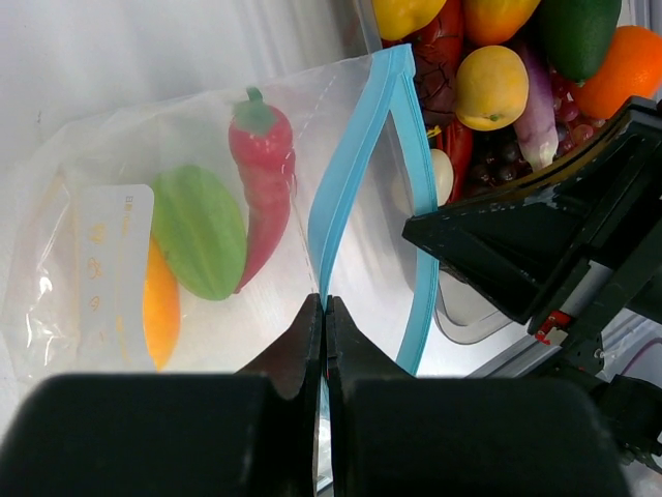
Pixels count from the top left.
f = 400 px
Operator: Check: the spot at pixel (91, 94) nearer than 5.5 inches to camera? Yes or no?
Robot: No
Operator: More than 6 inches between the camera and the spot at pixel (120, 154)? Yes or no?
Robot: Yes
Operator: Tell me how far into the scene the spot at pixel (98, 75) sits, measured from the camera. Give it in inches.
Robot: Looks like 11.0 inches.
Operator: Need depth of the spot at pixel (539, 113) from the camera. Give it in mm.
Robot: The spot at pixel (539, 113) sits about 343 millimetres away.
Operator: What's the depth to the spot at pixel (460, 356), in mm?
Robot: About 472 millimetres.
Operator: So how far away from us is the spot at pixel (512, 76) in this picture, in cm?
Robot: 31.3 centimetres from the camera.
